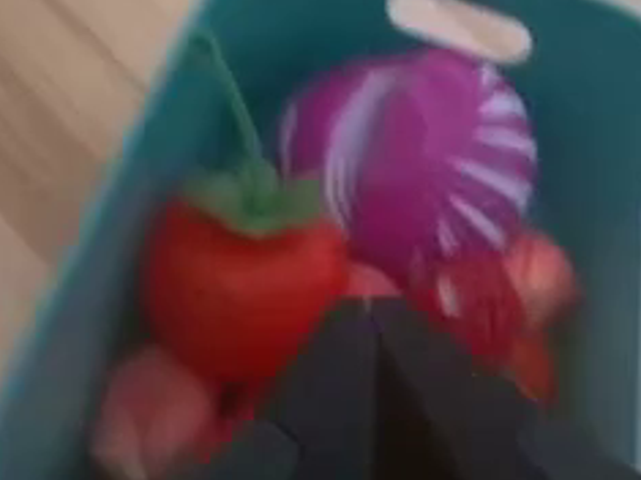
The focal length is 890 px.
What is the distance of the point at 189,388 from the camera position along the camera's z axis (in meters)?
0.15

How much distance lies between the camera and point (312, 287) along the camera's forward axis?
15.5 cm

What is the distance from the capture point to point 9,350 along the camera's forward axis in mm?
186

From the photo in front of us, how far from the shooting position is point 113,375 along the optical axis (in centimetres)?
16.0

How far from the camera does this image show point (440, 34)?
0.27m

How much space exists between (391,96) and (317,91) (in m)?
0.02

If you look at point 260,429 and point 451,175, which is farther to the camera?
point 451,175

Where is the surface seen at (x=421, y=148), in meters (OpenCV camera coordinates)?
(0.020, -0.019, 0.180)

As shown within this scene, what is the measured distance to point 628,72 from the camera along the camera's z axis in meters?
0.18

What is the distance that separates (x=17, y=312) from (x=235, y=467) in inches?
5.45

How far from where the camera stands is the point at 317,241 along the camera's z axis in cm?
15.9

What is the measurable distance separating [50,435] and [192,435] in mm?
23

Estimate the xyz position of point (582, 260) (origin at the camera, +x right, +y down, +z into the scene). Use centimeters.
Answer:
(5.7, 0.4, 19.7)

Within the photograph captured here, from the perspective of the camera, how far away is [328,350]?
8.9cm

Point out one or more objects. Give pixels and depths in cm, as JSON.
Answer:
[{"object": "purple-pink striped ball", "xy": [413, 159], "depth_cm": 17.8}]

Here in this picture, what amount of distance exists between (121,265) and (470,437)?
0.326 feet

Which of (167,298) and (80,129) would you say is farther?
(80,129)
